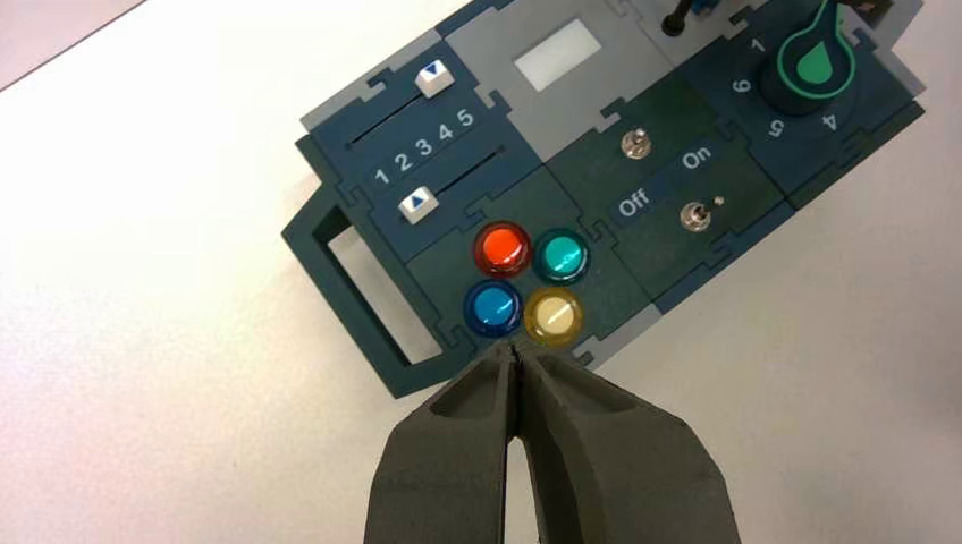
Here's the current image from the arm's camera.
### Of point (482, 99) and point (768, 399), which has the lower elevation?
point (768, 399)

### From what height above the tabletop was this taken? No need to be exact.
35 cm

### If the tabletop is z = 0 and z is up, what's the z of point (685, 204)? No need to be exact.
8 cm

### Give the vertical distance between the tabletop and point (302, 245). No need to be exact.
8 cm

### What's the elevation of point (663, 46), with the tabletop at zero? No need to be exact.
8 cm

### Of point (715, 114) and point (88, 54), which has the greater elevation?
point (715, 114)

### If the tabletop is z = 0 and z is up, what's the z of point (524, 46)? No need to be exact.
7 cm

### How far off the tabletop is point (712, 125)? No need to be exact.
8 cm

